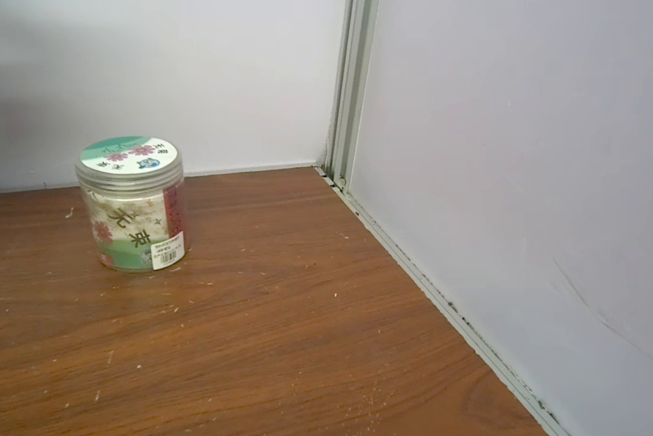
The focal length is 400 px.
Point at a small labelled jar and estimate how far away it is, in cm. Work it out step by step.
Pixel: (135, 210)
Endpoints: (127, 137), (135, 271)
Apparent size = √((135 - 127)² + (271 - 137)²) = 134 px
Physical size ≈ 11.4 cm
Depth = focal length × physical size / apparent size = 400 × 11.4 / 134 = 34.0 cm
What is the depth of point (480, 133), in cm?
34.8
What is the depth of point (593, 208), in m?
0.265
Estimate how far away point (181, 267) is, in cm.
38.6
